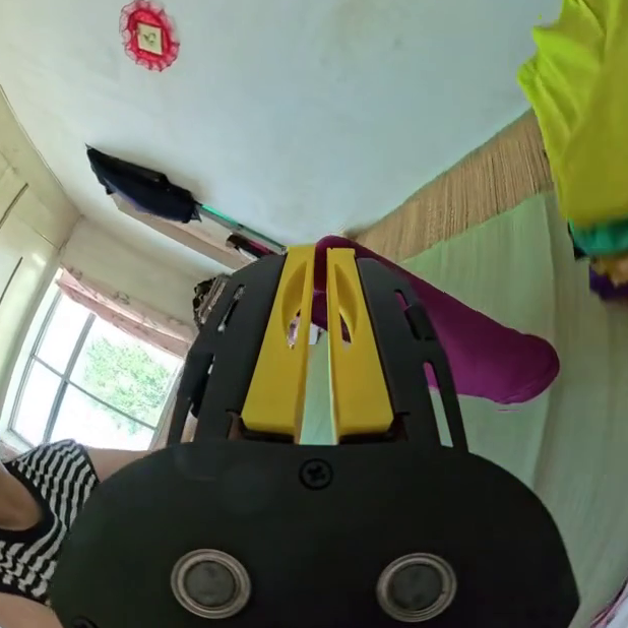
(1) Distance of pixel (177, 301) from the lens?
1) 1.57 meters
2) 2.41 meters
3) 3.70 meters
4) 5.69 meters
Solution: 3)
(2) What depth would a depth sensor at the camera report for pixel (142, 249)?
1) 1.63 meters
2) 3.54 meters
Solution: 2)
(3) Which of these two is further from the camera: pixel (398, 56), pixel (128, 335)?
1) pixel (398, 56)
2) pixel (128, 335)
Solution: 2)
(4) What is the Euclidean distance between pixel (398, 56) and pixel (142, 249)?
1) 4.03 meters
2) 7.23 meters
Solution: 1)
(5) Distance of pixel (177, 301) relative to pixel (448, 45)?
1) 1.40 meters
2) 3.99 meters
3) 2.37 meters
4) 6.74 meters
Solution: 2)
